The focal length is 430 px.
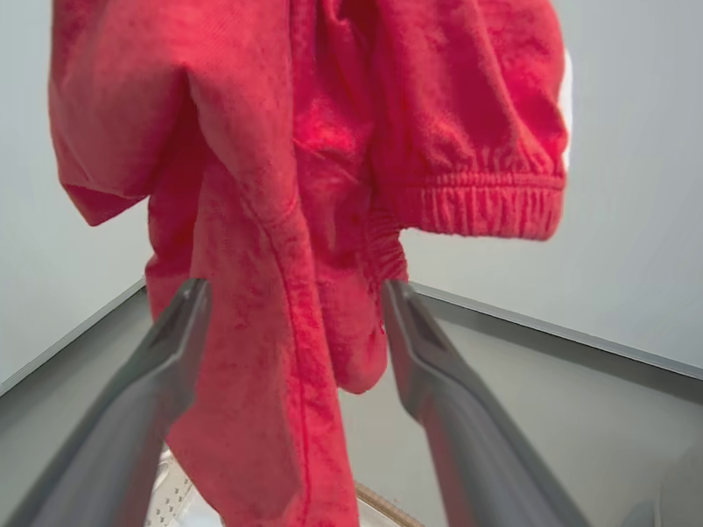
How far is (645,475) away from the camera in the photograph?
60.1 cm

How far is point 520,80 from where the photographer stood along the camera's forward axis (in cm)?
12.4

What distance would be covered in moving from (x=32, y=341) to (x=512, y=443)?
0.67m

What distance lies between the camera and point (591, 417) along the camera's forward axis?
670mm

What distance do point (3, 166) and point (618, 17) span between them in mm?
693

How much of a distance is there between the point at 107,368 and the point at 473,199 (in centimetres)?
69.7

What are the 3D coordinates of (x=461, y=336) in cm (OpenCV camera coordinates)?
(18.6, 12.5, 77.6)

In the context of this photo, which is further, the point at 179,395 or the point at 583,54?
the point at 583,54

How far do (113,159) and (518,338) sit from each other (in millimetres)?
779

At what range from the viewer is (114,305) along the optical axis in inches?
26.20

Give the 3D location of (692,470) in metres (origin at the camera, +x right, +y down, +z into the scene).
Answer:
(0.305, 0.186, 0.426)

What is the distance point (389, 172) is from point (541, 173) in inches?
1.61

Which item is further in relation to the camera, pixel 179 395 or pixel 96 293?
pixel 96 293

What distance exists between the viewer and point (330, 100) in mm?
127

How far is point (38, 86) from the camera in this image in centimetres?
44.8

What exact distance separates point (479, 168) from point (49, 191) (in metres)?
0.57

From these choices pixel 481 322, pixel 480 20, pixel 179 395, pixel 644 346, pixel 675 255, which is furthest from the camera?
pixel 481 322

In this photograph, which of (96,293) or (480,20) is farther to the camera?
(96,293)

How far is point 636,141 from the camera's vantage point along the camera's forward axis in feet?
1.75

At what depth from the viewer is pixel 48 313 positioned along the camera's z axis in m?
0.55

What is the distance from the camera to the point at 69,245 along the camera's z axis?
55.3 cm

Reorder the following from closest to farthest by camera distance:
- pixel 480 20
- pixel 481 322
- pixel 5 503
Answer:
pixel 480 20 → pixel 5 503 → pixel 481 322

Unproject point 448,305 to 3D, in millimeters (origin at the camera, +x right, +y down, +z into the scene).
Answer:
(178, 79, 843)
